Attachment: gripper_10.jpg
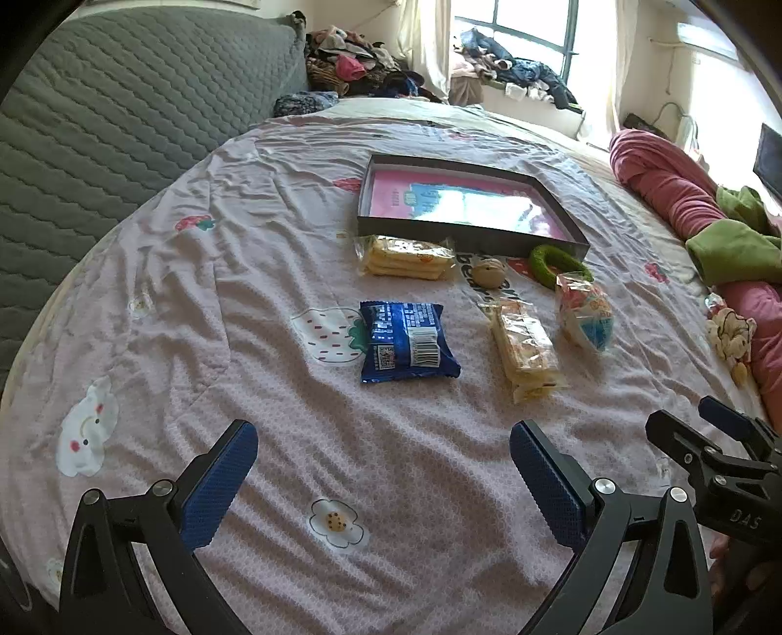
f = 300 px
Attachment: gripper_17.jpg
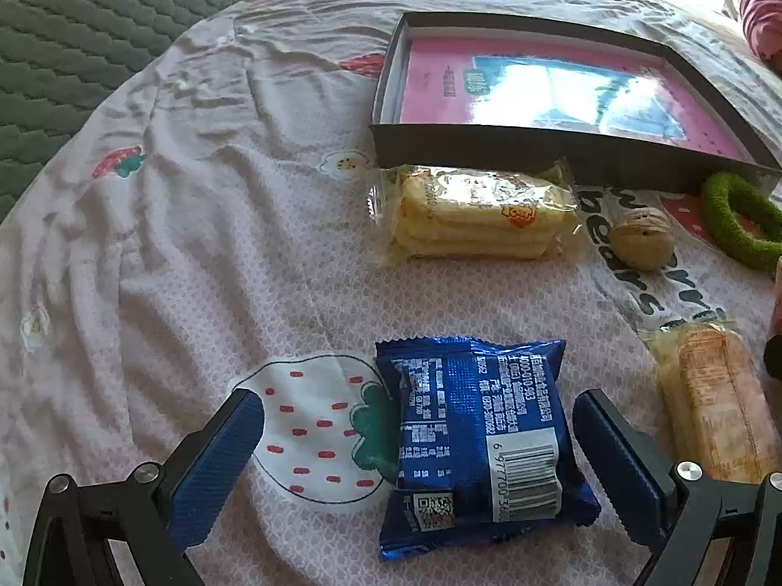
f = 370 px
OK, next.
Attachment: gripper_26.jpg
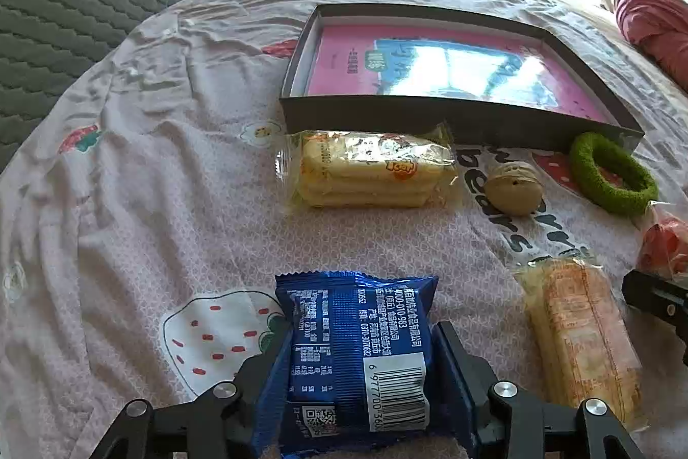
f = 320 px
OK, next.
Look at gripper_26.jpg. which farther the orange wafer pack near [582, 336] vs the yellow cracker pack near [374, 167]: the yellow cracker pack
